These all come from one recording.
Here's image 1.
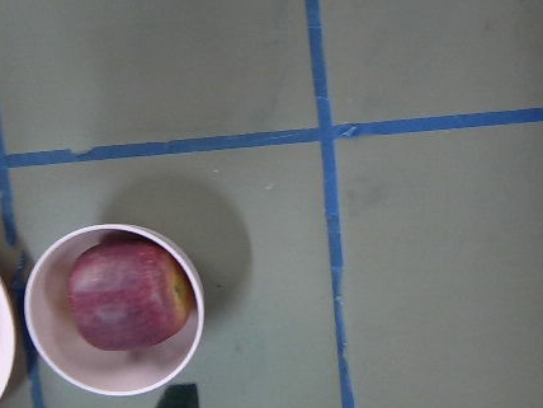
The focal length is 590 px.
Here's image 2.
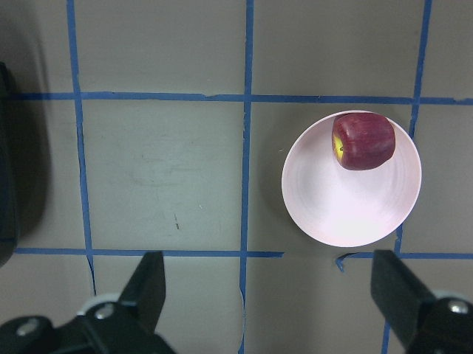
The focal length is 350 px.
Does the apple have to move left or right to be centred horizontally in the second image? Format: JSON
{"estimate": "left"}

